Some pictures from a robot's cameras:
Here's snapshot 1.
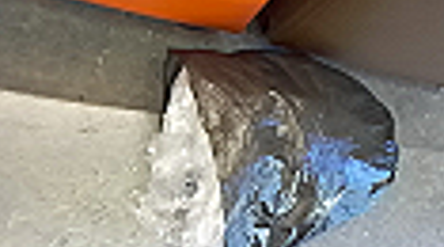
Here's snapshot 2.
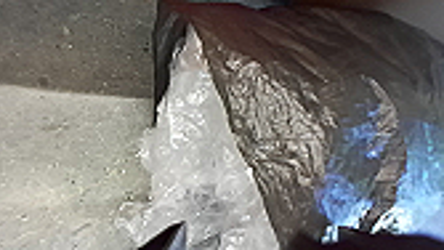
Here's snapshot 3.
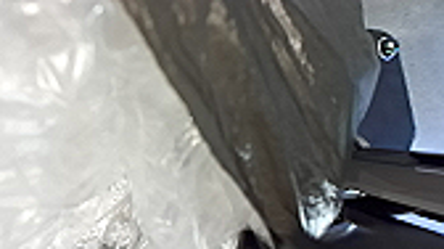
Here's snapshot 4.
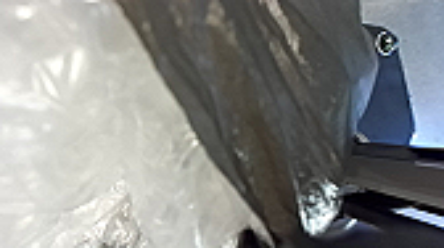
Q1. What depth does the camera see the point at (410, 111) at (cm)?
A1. 55.8 cm

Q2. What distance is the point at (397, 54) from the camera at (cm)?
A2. 54.3 cm

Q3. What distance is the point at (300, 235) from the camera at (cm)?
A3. 11.8 cm

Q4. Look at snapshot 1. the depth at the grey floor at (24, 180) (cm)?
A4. 50.4 cm

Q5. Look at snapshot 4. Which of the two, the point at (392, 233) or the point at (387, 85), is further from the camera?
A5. the point at (387, 85)

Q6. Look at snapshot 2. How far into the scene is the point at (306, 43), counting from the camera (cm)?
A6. 14.9 cm

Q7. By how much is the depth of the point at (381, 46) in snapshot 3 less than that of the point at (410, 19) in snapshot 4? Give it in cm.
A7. 46.7 cm

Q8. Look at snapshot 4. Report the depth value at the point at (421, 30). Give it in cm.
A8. 103.5 cm

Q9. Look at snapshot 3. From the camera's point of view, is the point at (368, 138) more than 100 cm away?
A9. no

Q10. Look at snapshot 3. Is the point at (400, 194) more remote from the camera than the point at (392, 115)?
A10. no

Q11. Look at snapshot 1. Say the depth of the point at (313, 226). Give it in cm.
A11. 45.5 cm

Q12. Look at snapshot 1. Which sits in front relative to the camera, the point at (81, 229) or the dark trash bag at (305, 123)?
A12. the dark trash bag at (305, 123)

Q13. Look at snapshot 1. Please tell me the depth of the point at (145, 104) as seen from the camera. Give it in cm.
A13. 56.8 cm

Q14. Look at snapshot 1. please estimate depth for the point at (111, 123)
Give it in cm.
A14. 54.9 cm

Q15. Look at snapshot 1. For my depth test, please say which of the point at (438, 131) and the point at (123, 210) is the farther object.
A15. the point at (438, 131)

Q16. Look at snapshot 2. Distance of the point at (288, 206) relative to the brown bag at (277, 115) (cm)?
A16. 4.6 cm

